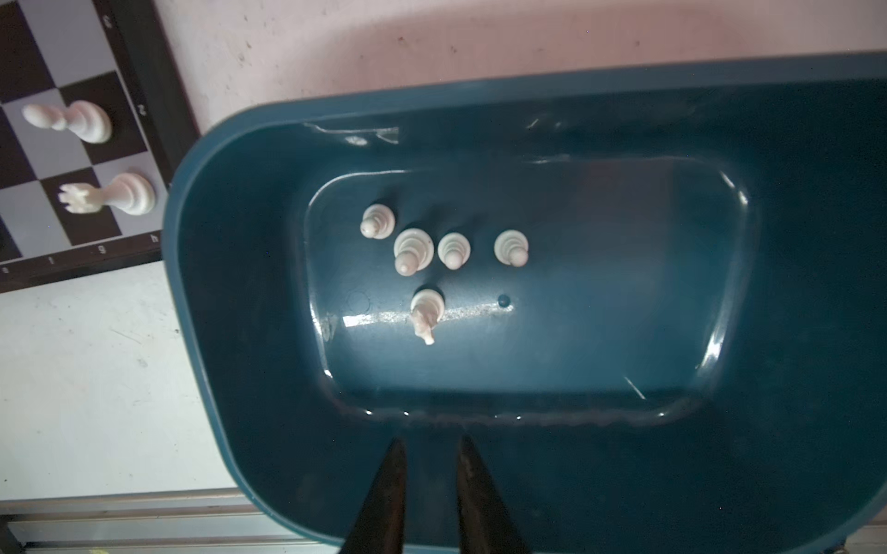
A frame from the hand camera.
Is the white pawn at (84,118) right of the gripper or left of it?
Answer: Left!
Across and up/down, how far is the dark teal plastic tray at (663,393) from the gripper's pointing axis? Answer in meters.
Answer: The gripper should go 0.131 metres right and 0.042 metres down.
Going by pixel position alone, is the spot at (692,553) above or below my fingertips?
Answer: The spot at (692,553) appears below the fingertips in the image.
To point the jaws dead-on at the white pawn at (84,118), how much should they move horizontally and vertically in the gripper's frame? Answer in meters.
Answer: In the end effector's frame, pointing the fingers straight at the white pawn at (84,118) calls for a shift of 0.145 metres left and 0.084 metres up.
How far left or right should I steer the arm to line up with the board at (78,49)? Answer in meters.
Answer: My estimate is 0.147 metres left.
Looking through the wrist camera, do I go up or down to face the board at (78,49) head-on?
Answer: Shift up.
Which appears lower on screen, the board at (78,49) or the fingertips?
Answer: The fingertips are lower in the image.
